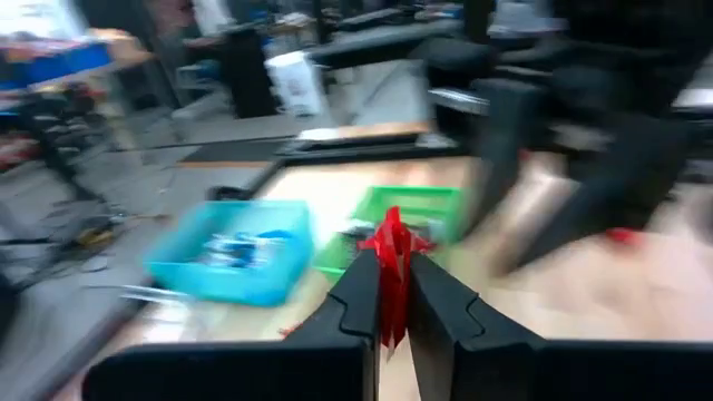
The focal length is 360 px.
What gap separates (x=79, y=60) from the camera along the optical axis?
3.298 meters

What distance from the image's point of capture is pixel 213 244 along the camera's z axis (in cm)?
48.9

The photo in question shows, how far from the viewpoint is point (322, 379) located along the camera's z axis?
3.6 cm

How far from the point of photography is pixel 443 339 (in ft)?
0.233

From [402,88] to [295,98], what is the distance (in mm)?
1146

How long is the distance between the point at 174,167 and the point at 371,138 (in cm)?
347.3

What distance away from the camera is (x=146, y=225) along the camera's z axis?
2.686 m

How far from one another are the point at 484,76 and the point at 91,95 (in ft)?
15.430

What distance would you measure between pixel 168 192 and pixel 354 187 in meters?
3.013

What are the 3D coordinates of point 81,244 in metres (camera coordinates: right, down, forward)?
(-2.036, 0.299, 2.618)

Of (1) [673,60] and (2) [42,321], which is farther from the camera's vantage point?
(2) [42,321]

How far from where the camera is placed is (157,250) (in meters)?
0.442

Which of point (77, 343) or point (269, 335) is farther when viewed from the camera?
point (77, 343)

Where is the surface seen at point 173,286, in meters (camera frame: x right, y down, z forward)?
(-0.220, 0.098, 0.424)

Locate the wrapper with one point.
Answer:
(392, 243)

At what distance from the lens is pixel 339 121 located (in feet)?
11.404

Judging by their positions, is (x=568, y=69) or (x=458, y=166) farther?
(x=458, y=166)

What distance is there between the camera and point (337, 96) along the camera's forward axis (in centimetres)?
416.6
